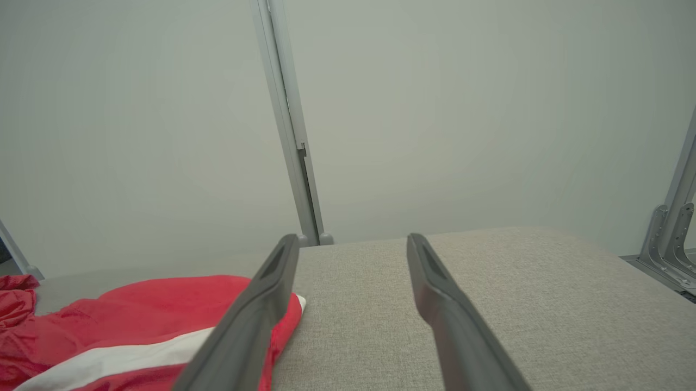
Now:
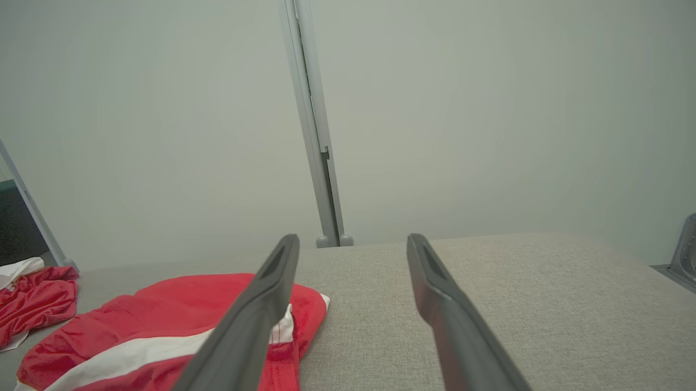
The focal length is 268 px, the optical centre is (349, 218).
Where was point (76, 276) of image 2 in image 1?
[36, 284]
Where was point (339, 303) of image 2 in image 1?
[313, 305]
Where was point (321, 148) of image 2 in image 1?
[297, 145]
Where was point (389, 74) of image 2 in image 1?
[365, 70]
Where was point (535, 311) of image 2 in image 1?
[510, 307]
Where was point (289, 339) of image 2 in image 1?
hidden
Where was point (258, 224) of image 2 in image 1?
[234, 225]
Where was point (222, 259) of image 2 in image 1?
[193, 263]
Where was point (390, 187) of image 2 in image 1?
[369, 184]
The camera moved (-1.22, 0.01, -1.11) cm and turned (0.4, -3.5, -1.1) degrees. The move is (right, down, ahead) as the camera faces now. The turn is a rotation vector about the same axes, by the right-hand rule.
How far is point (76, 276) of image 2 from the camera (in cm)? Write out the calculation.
In image 1: (36, 284)
Lens distortion: too large to triangulate
Depth by eye ~ 50.6 cm
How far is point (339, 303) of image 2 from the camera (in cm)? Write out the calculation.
In image 1: (313, 305)
Lens distortion: small
Without the rotation = (313, 305) rotated by (-0.4, 3.5, 1.1) degrees = (328, 306)
Shift in x = 328 - 339 = -11 px
Pixels from centre = 328 - 349 = -21 px
Depth = (focal length * move right - pixels from centre * move ahead) / shift = (268 * (-1.22) - (-21) * (-1.11)) / (-11) = (-326.96 - 23.31) / (-11) = -350.27 / (-11) = 31.8 cm
